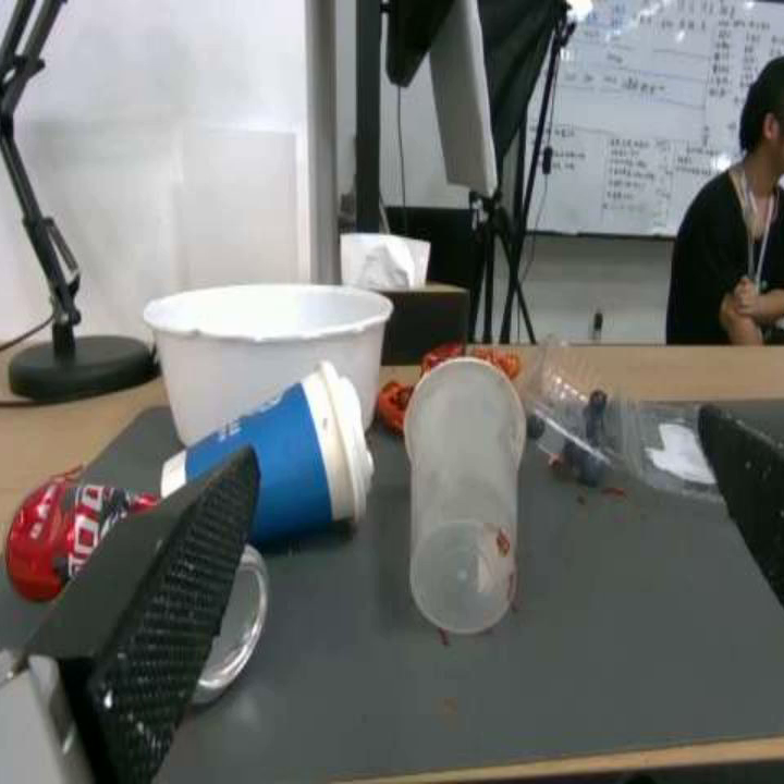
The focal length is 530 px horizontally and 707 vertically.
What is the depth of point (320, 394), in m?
0.34
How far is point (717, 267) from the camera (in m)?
1.83
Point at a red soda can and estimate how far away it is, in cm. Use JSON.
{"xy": [62, 521], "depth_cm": 26.6}
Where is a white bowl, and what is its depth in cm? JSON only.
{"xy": [233, 344], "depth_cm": 40.9}
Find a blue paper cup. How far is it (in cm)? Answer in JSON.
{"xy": [306, 437], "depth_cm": 33.2}
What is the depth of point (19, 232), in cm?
72.9
